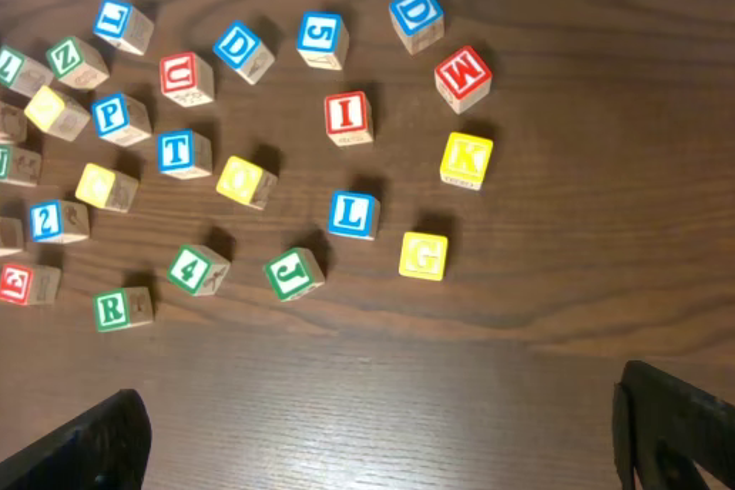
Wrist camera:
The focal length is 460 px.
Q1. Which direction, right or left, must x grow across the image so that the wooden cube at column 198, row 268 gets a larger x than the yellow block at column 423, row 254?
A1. Left

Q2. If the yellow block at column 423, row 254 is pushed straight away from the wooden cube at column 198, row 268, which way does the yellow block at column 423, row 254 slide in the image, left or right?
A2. Right

